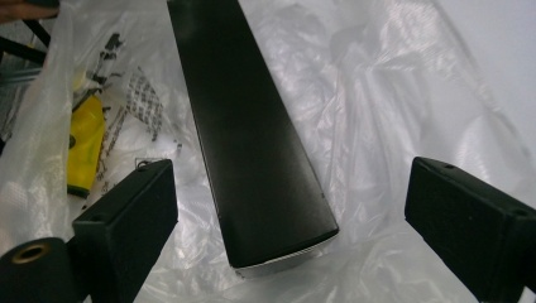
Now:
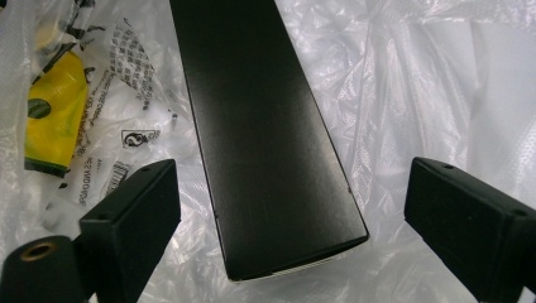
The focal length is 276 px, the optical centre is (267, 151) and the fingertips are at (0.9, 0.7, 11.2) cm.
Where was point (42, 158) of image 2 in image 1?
[70, 182]
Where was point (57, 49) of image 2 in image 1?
[84, 93]
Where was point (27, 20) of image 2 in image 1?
[68, 73]
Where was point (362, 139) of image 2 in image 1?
[337, 160]
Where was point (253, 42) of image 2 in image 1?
[246, 84]
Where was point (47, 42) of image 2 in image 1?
[77, 88]
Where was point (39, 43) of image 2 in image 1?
[72, 89]
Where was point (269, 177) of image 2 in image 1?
[260, 188]
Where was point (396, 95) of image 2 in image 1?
[364, 123]
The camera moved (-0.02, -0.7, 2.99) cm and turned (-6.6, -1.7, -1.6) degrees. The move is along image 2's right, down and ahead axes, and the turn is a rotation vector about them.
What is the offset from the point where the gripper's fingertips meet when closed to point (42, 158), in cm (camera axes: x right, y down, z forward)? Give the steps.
In image 1: (70, 182)
Lens distortion: small
Without the rotation = (70, 182) rotated by (6.6, 1.7, 1.6) degrees = (83, 145)
Parallax in x = 83 - 42 = 41 px
Pixels from centre = 83 - 267 = -184 px
Depth = (focal length * move right - pixels from centre * move ahead) / parallax = (276 * (-0.02) - (-184) * 2.99) / 41 = (-5.52 - (-550.16)) / 41 = 544.64 / 41 = 13.3 cm
Right of the camera: about -11.0 cm
Down from the camera: about 0.4 cm
Offset = (right, down, depth) - fingertips = (-11.0, 0.4, 13.3) - (0.9, 0.7, 11.2) = (-11.9, -0.3, 2.1) cm
Would closing now pinch that exact spot? no
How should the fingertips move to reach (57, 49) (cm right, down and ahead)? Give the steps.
In image 1: (84, 93)
Lens distortion: small
Without the rotation = (84, 93) rotated by (6.6, 1.7, 1.6) degrees = (92, 55)
Parallax in x = 92 - 57 = 35 px
Pixels from centre = 92 - 267 = -175 px
Depth = (focal length * move right - pixels from centre * move ahead) / parallax = (276 * (-0.02) - (-175) * 2.99) / 35 = (-5.52 - (-523.25)) / 35 = 517.73 / 35 = 14.8 cm
Right of the camera = (x - centre x) * depth / focal length = (57 - 267) * 14.8 / 276 = -11.3 cm
Down from the camera = (y - centre y) * depth / focal length = (49 - 151) * 14.8 / 276 = -5.5 cm
Offset = (right, down, depth) - fingertips = (-11.3, -5.5, 14.8) - (0.9, 0.7, 11.2) = (-12.2, -6.2, 3.6) cm
Would closing now pinch that exact spot? no
